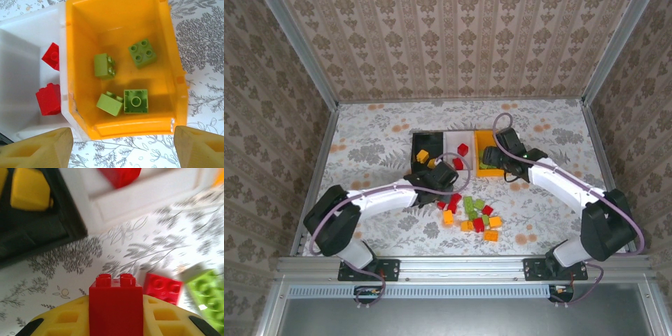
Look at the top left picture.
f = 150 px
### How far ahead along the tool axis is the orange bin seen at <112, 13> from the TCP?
0.154 m

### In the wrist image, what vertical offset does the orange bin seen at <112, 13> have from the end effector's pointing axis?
up by 0.066 m

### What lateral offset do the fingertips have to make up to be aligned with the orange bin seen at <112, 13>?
left by 0.012 m

